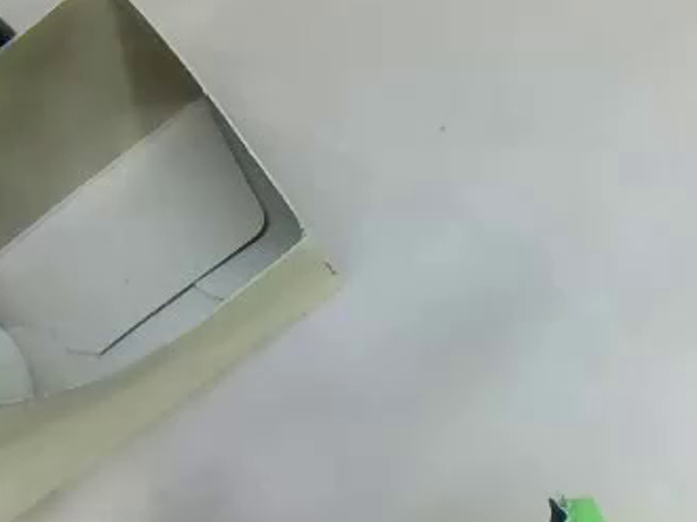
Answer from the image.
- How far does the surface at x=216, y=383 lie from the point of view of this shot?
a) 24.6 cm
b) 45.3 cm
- a
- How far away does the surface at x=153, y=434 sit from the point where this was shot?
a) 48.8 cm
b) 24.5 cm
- b
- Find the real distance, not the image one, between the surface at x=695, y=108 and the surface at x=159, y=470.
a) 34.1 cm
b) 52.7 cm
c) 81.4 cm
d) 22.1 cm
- d
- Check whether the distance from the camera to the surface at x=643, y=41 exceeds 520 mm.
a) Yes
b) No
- b
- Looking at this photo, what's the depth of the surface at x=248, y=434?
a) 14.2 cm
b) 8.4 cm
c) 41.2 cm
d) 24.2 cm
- d
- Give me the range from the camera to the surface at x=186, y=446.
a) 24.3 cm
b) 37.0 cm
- a
